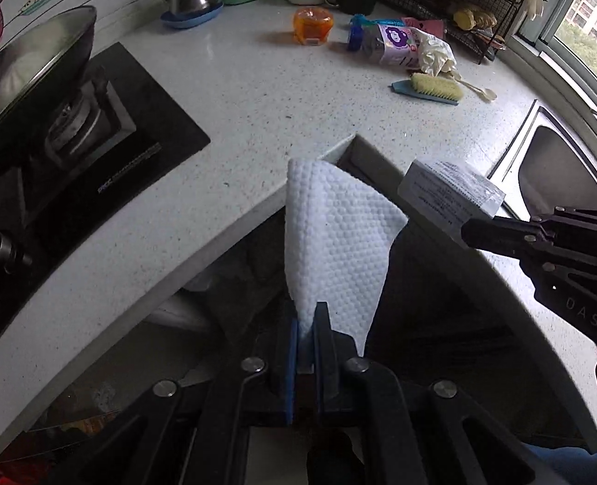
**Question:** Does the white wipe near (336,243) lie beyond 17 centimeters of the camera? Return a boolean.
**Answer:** false

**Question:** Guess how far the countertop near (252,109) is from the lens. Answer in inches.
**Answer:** 12.0 inches

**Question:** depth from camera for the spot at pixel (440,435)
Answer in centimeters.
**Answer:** 4.8 centimeters

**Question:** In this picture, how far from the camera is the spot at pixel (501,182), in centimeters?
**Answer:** 29.0 centimeters

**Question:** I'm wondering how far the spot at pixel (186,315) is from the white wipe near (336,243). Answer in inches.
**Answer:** 18.8 inches

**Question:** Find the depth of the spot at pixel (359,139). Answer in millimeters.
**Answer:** 299 millimeters

